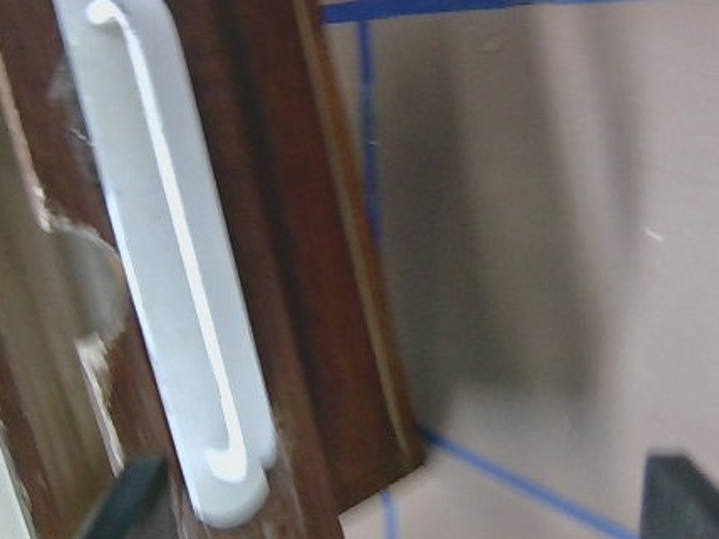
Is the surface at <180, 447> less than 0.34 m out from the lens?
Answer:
Yes.
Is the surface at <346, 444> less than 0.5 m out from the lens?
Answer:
Yes.
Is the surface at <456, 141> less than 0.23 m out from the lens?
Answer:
No.
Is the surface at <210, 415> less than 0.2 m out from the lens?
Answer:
No.
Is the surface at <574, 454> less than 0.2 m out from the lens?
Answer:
No.
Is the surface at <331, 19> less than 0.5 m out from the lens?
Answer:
Yes.
